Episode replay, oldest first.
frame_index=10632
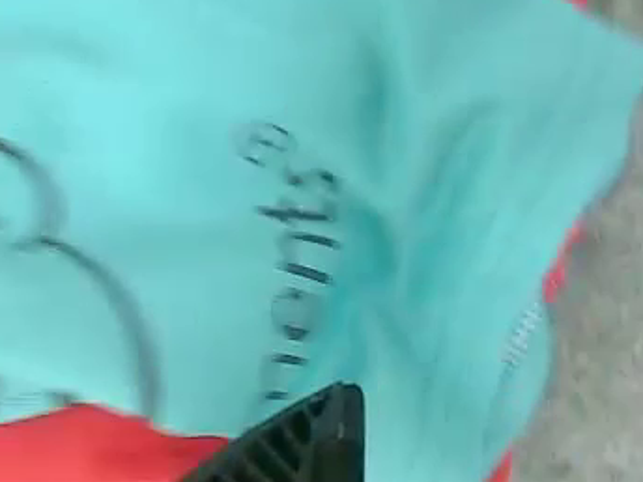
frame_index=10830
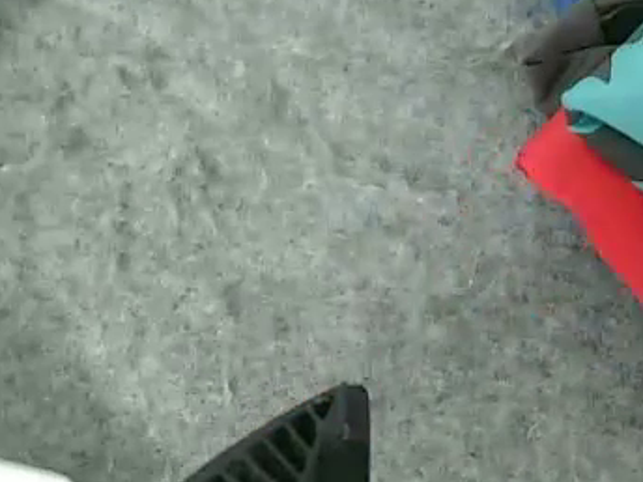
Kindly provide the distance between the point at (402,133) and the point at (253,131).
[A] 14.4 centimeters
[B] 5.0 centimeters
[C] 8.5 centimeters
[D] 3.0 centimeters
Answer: [B]
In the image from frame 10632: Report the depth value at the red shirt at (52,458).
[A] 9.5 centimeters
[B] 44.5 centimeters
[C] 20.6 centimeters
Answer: [C]
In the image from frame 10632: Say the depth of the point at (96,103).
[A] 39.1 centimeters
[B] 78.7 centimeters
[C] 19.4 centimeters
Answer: [C]
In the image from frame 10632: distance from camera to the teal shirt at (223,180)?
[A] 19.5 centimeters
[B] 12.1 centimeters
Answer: [A]
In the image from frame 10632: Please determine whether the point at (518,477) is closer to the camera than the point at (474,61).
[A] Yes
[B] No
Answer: [B]
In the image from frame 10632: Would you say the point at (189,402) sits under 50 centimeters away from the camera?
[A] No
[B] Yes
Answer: [B]
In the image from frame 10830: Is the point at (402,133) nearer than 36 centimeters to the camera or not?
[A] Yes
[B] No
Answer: [A]
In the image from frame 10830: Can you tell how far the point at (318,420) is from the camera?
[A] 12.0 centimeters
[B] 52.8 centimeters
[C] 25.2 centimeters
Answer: [A]
